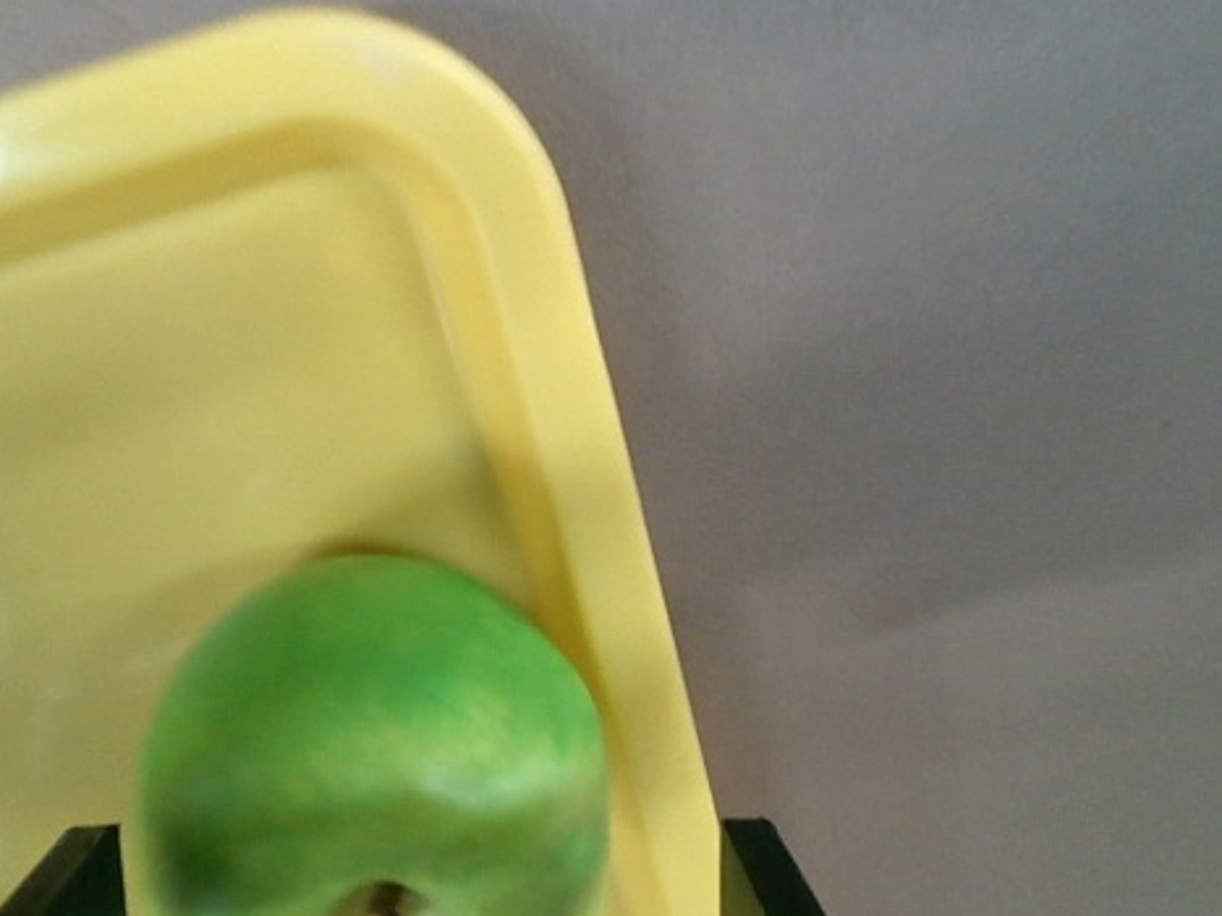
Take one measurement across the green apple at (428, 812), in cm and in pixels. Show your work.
Actual size ≈ 7.3 cm
Edge pixels: (137, 812), (608, 812)
Size in the image = 608 - 137 = 471 px
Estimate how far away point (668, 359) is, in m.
0.189
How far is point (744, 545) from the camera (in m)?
0.207
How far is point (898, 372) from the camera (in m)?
0.193
